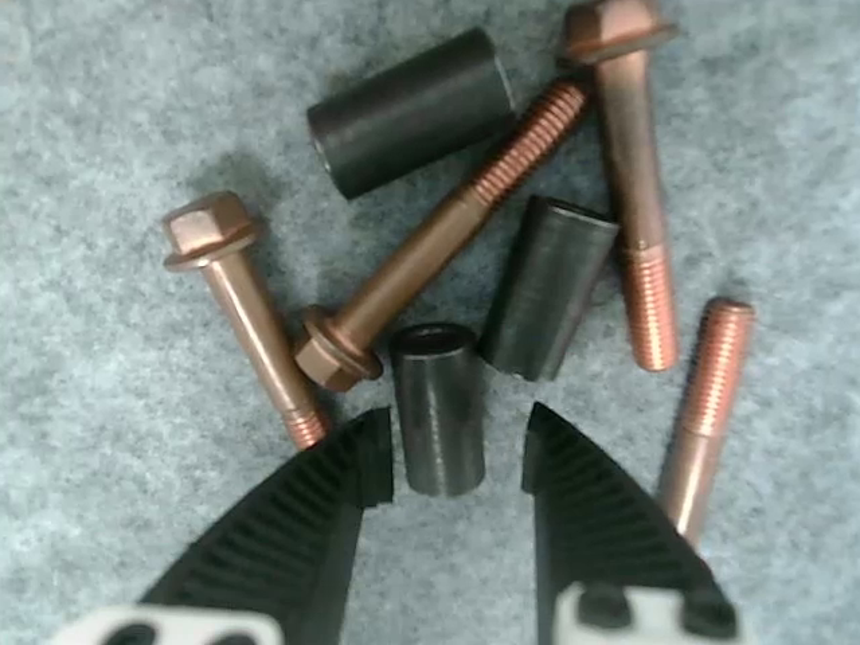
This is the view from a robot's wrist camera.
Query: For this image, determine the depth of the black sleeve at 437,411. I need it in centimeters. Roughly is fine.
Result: 12
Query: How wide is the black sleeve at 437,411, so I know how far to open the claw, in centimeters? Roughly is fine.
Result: 2
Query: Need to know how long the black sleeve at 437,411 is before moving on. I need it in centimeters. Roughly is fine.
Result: 4
